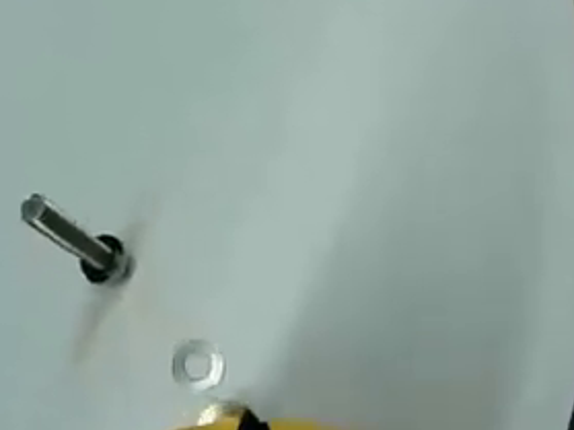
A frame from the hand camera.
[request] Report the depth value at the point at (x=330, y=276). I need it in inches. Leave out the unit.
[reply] 6.4
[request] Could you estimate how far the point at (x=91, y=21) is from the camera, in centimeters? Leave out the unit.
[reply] 22.2
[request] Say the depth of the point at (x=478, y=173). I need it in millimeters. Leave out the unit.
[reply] 177
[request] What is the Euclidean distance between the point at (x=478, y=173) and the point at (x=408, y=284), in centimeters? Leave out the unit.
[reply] 6.0
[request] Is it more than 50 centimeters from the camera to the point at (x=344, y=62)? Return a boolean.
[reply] false
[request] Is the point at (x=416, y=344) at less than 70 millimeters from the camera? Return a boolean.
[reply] false
